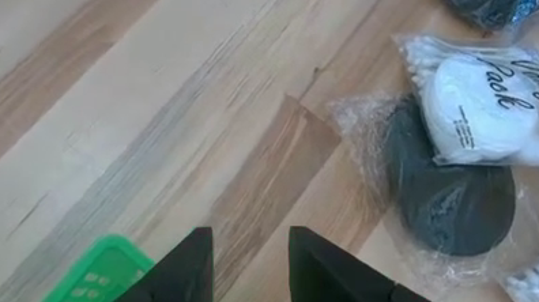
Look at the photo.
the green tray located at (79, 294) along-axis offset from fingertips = 48 millimetres
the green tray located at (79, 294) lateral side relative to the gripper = left
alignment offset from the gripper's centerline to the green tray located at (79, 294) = 64 millimetres left, 49 millimetres down
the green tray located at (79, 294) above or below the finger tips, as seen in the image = below
